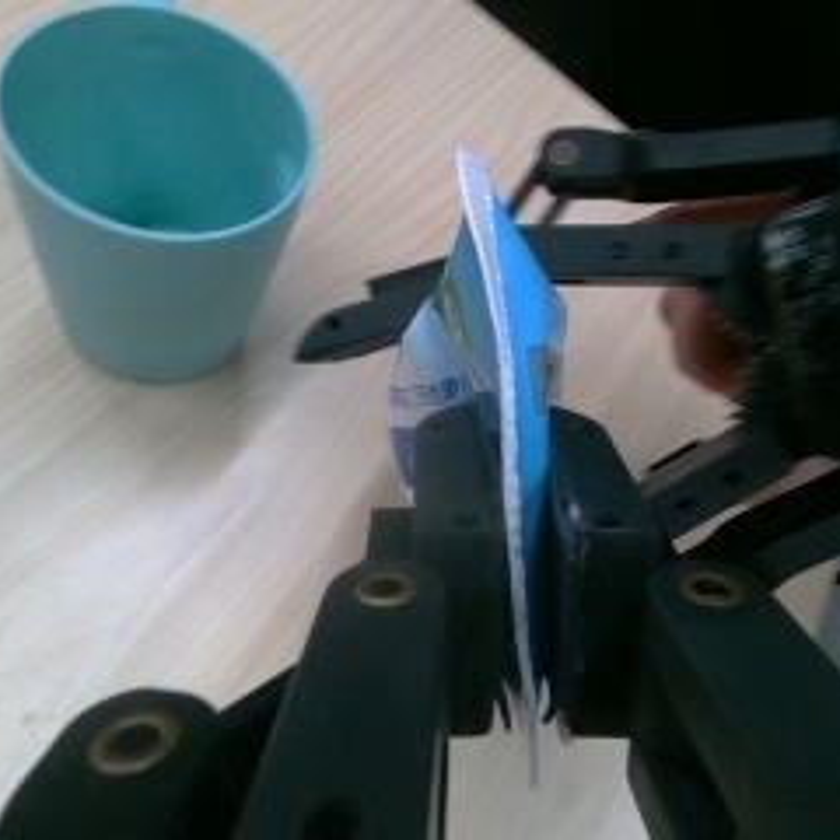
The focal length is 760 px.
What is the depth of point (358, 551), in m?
0.288
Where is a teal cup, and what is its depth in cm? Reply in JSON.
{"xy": [148, 113], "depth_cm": 26.1}
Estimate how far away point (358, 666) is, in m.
0.061
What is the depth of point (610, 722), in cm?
8.2
